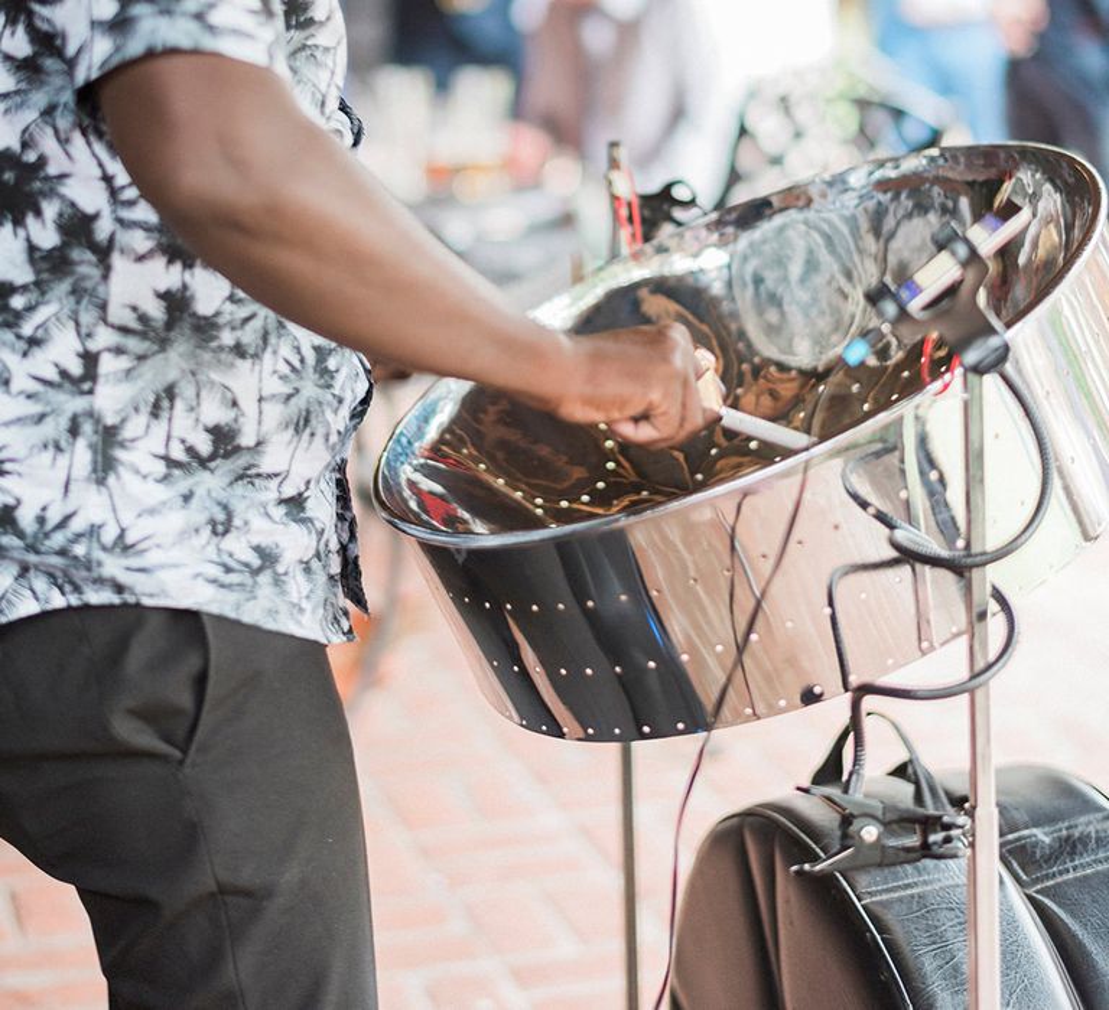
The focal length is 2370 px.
Could you check which is nearer to the camera, the cable clip or the microphone on drum @ (945, 282)?
A: the cable clip B: the microphone on drum
B
Which object is longer along its longest side, the drum rim or the microphone on drum @ (945, 282)?
A: the drum rim B: the microphone on drum
A
Tell me if the cable clip would slide into a 0.1 ft opening without touching the sides.
A: No B: Yes
A
Let me know the length of the cable clip.
A: 0.4 ft B: 0.2 ft
A
How much distance lies between the drumstick @ (738, 416) and the cable clip @ (885, 833), point to point?
A: 4.1 ft B: 2.1 ft C: 0.6 ft D: 1.1 ft
D
Tell me if the drumstick would slide into a 0.11 ft opening without touching the sides.
A: Yes B: No
A
